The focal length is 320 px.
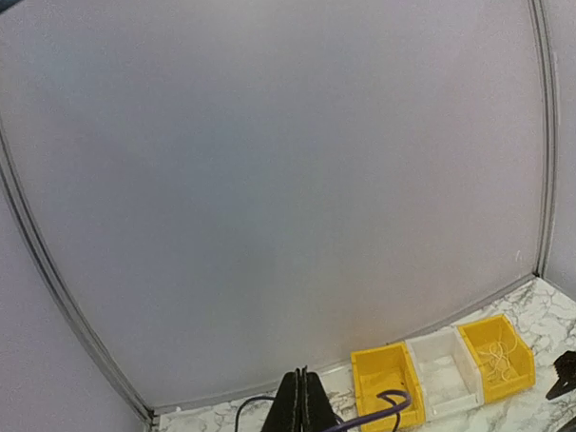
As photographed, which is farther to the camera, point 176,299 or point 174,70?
point 176,299

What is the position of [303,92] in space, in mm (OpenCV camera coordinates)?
(25, -207, 513)

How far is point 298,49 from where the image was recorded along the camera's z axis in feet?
1.594

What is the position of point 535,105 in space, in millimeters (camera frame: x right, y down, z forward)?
(611, -277, 598)

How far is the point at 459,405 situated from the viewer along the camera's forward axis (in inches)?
18.33

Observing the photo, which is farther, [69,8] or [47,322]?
[47,322]

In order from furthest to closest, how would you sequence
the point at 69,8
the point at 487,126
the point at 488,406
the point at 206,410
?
1. the point at 206,410
2. the point at 487,126
3. the point at 488,406
4. the point at 69,8

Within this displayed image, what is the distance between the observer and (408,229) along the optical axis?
0.635 metres

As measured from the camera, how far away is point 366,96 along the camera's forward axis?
53.2cm

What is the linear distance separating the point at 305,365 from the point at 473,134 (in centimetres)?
65.0

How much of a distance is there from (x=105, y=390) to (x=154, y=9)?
77.4cm

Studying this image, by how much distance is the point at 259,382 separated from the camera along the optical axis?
70.1 cm

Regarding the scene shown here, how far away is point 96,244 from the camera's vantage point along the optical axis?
1.748 ft

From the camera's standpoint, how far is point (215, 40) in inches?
18.08

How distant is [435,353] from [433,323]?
0.447 feet

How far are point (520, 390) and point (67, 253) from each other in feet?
3.110

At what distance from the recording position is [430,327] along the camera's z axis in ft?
2.392

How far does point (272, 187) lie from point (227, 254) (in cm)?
14.8

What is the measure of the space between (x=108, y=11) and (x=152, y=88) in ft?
0.545

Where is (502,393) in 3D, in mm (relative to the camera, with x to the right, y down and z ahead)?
(406, 339, 452)

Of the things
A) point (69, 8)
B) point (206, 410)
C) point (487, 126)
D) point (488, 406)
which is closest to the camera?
point (69, 8)

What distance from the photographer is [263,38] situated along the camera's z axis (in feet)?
1.545

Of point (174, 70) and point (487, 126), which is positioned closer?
point (174, 70)
